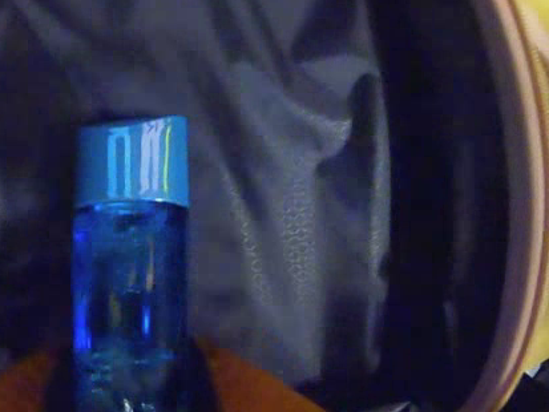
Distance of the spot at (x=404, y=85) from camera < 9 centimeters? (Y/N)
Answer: N
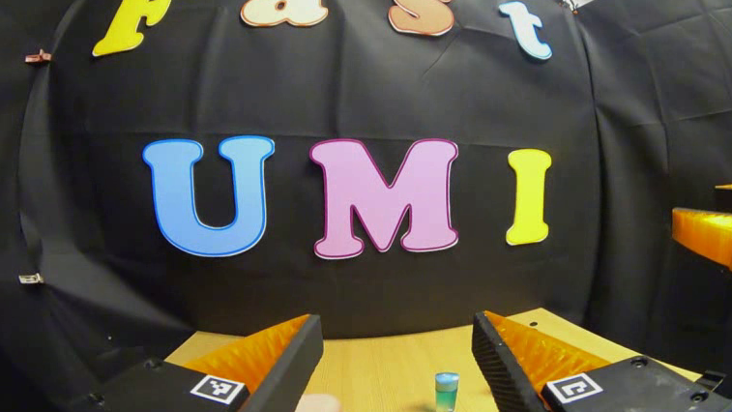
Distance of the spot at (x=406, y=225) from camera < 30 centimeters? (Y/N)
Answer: N
